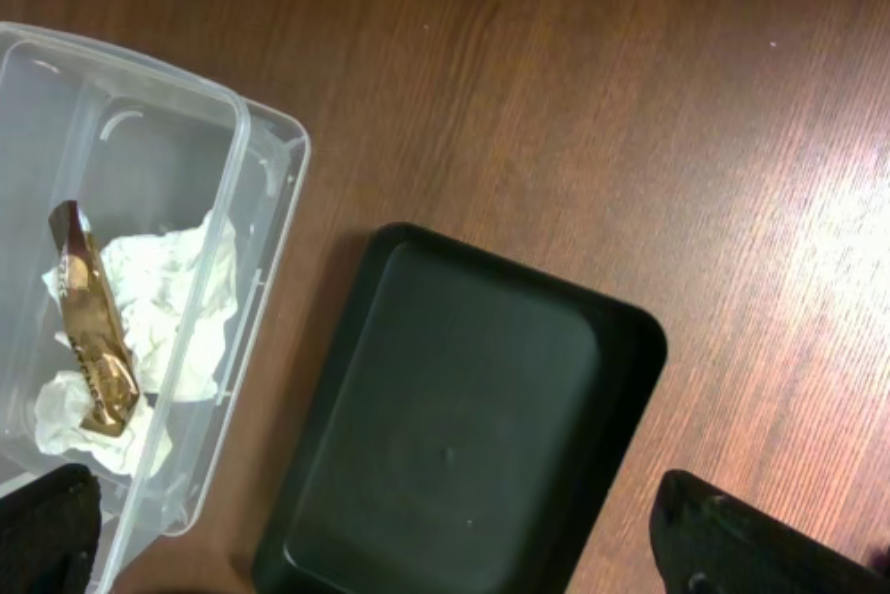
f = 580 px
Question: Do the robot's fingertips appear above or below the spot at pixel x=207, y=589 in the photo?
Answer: above

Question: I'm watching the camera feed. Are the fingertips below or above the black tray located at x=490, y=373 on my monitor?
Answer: below

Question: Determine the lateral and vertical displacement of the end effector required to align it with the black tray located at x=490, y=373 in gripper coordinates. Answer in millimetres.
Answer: right: 77 millimetres / down: 141 millimetres

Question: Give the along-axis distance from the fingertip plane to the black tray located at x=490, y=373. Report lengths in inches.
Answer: 10.0 inches

